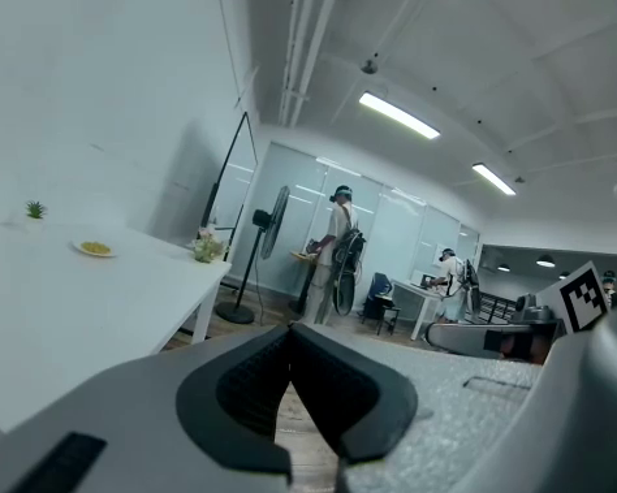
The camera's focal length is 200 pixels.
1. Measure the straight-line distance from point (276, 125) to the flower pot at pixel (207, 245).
Approx. 11.0 feet.
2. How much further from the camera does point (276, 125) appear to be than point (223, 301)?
Approx. 3.2 feet.
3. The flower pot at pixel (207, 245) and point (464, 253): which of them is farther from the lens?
Point (464, 253).
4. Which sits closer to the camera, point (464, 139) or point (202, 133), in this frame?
Point (202, 133).
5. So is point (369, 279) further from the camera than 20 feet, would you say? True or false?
False.
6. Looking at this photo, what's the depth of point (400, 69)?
Approx. 7.4 feet.
